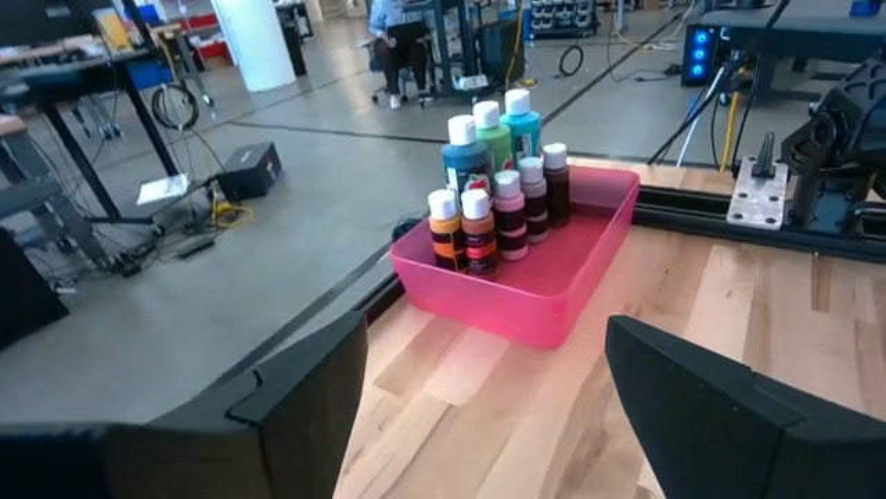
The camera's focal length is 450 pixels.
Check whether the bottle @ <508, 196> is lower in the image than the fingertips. no
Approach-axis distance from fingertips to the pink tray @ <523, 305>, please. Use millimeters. 239 mm
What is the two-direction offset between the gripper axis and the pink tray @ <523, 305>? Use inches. right by 2.1 in and down by 4.4 in
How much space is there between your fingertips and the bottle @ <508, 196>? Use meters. 0.381 m
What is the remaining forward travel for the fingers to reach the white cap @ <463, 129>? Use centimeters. 36.6 cm
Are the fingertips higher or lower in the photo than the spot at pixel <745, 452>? higher
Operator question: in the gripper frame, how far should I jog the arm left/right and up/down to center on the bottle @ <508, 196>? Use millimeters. right by 54 mm and down by 50 mm
